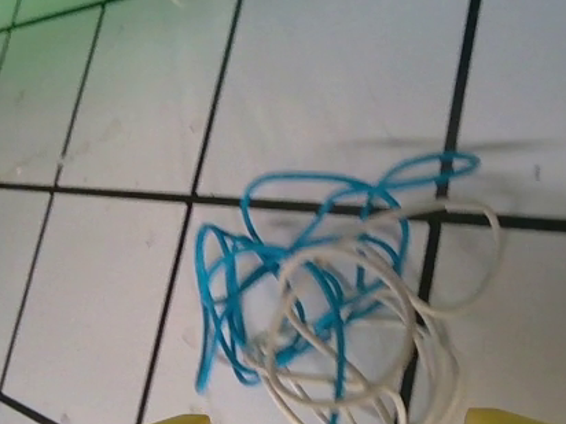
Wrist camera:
I'd like the distance from the camera to pixel column 315, row 271. Round it. Tell me briefly.
Looks like 16 centimetres.
I'd like the distance from the camera to pixel column 563, row 172. Round it. Tell me briefly.
Looks like 13 centimetres.
I'd like the distance from the camera to pixel column 320, row 177. Round it. Tell me briefly.
Looks like 17 centimetres.
I'd like the distance from the camera to pixel column 89, row 288. Round it. Tell me briefly.
Looks like 23 centimetres.
I'd like the distance from the camera to pixel column 194, row 207. Round it. Tell me briefly.
Looks like 21 centimetres.
I'd like the distance from the camera to pixel column 383, row 65. Round it. Tell me briefly.
Looks like 17 centimetres.
depth of pixel column 360, row 395
Round it. Answer in a sentence.
It's roughly 14 centimetres from the lens.
If I drew a straight line from pixel column 315, row 271 to pixel column 360, row 395, how long would it be? Round it. Tell me briefly.
About 4 centimetres.
